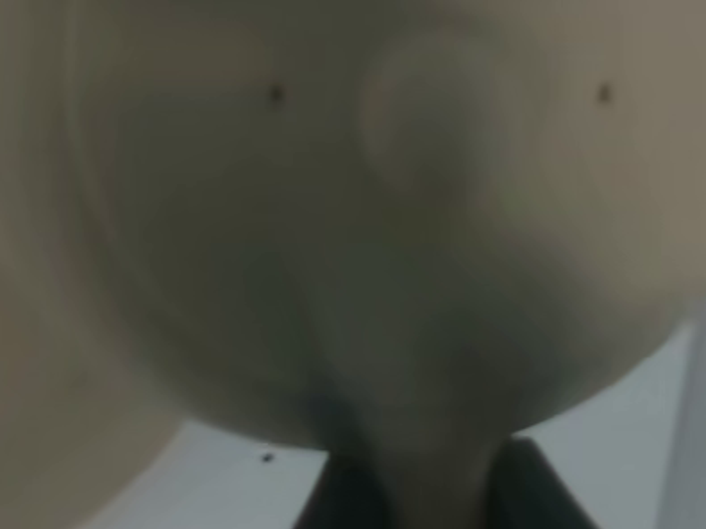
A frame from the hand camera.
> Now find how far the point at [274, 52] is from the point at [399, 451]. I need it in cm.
4.3
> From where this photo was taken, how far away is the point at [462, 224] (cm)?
10.8
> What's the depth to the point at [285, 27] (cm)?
10.3
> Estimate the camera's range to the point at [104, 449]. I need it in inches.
10.3
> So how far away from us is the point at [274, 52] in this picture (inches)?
4.1
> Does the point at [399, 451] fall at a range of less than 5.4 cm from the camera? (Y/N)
N
